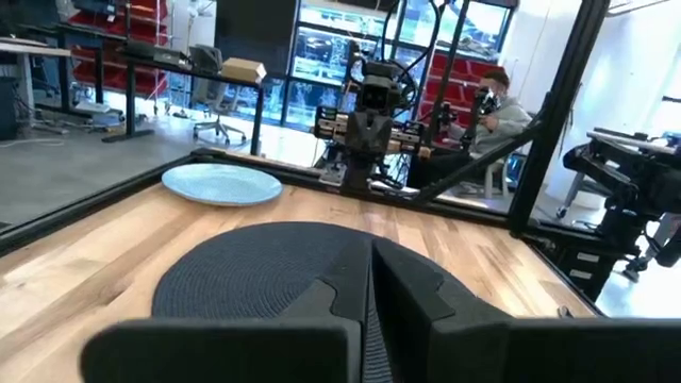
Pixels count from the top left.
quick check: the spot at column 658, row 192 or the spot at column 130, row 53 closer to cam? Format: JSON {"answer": "spot at column 658, row 192"}
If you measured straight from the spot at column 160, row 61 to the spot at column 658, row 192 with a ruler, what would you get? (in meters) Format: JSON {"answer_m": 3.44}
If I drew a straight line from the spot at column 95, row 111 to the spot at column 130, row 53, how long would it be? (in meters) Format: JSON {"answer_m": 0.87}
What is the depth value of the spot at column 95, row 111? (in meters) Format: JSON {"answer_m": 3.46}
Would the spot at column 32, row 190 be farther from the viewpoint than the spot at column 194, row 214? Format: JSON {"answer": true}
